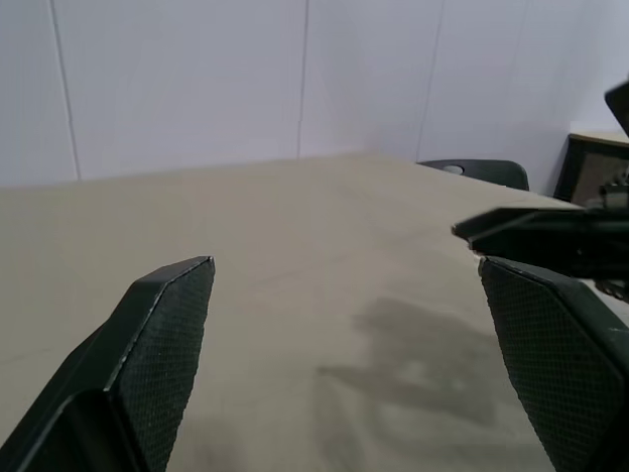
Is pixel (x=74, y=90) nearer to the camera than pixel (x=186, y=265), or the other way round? Pixel (x=186, y=265)
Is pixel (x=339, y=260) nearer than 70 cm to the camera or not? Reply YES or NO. YES
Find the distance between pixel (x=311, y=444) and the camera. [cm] 18.1 cm
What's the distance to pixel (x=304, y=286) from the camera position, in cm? 31.3 cm
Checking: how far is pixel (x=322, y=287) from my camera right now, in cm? 31.3 cm
